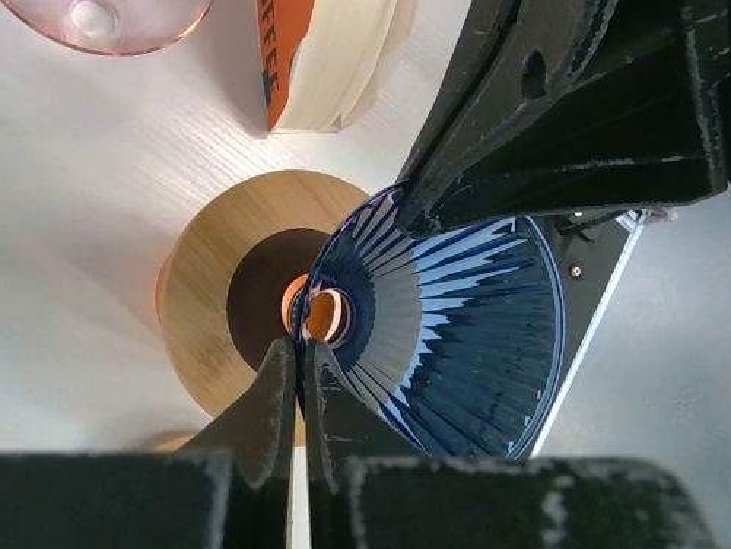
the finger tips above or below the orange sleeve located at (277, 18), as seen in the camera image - below
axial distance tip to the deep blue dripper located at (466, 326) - 30 millimetres
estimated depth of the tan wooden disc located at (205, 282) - 235 millimetres
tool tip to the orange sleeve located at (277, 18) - 273 millimetres
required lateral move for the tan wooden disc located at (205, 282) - left
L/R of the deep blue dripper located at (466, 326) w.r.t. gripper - right
